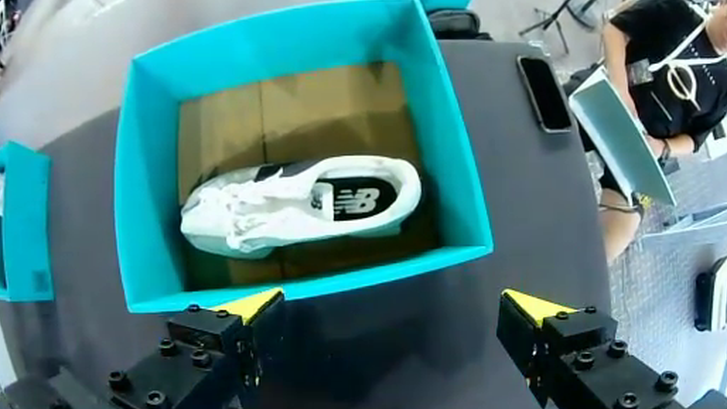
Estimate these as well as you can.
### What does the white shoe at (x=304, y=204) measure across in centimetres?
8.0 centimetres

### Where along the depth axis is the white shoe at (x=304, y=204), counting from the camera in centimetres?
27.8 centimetres

